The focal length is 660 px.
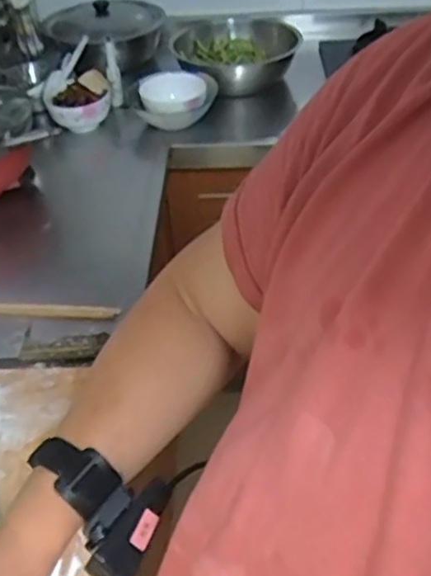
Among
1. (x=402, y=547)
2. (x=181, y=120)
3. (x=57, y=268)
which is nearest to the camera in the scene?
(x=402, y=547)

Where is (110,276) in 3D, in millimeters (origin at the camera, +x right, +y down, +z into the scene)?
(-168, -18, 1050)

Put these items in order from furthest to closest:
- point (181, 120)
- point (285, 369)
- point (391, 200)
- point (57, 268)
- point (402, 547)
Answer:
point (181, 120) > point (57, 268) > point (285, 369) > point (391, 200) > point (402, 547)

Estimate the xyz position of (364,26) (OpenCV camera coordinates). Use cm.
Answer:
(35.9, -62.7, 158.1)

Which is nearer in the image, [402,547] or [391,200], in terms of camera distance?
[402,547]

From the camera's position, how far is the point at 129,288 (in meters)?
1.05

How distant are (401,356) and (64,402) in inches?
21.77

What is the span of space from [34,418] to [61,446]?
0.29m

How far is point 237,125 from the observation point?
1.30m

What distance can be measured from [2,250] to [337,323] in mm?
850

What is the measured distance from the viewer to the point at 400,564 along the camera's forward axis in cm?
22.0

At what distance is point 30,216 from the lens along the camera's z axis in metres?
1.05

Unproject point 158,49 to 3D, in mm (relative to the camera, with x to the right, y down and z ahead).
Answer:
(-130, -544, 1501)

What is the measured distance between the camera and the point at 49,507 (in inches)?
15.92

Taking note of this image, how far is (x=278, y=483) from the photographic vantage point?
10.67 inches

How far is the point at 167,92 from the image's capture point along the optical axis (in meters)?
1.23

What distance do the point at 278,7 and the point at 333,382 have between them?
1.48 metres

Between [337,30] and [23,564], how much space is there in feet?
4.87

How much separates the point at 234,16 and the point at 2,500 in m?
1.19

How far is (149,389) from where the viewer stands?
1.435ft

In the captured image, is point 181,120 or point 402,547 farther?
point 181,120

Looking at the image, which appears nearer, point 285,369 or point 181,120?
point 285,369

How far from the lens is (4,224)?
1.03 metres
